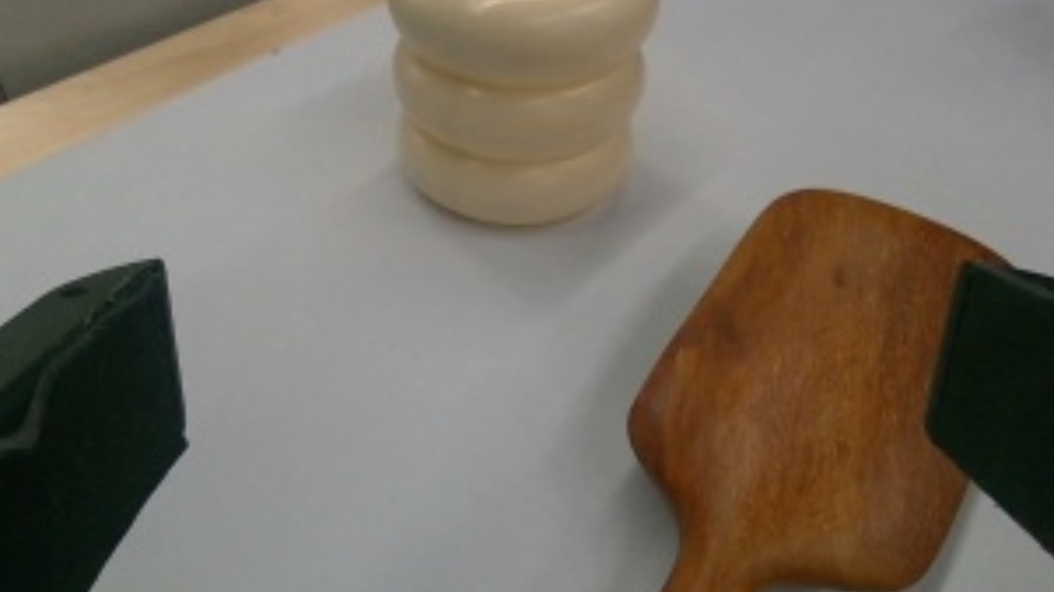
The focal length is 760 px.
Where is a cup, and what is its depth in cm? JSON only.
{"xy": [527, 64], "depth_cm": 26.5}
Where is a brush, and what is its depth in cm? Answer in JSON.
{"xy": [821, 380], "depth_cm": 20.7}
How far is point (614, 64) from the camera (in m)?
0.279
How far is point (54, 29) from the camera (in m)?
1.774
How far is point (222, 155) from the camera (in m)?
0.359
